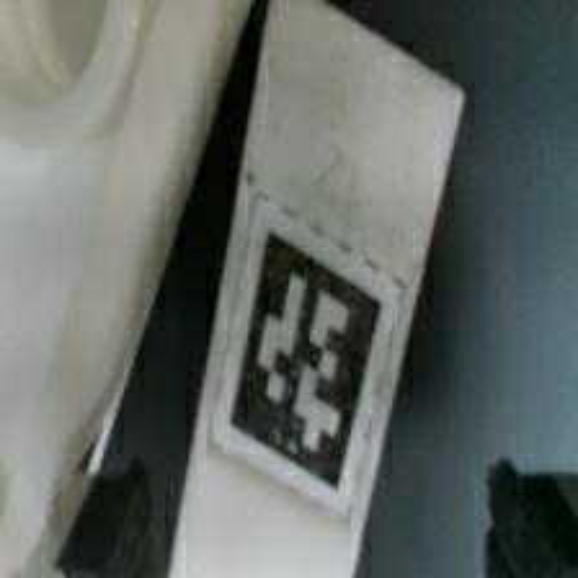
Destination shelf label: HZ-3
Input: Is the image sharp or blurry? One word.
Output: Blurry
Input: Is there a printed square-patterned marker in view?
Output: Yes, there is one stuck on a pale piece.
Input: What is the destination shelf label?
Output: HZ-3
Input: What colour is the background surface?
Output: Dark blue-grey
Input: In the actual world, the spot at (326, 181) is how far from the point at (32, 545)? Use a full sentence.
Output: The real-world distance between the spot at (326, 181) and the point at (32, 545) is approximately 2.4 inches.
Input: Depth-wise, the point at (383, 354) or the point at (411, 55): which comes first? Use a full sentence.
Output: Of the point at (383, 354) and the point at (411, 55), the shallower in depth is the point at (383, 354).
Input: depth of the spot at (326, 181)
Use a full sentence.
Output: In camera coordinates, the spot at (326, 181) has a depth of 2.5 inches.
Input: Say whether the point at (94, 205) sits closer to the lens than the point at (298, 321) does. (yes/no)
Output: No.
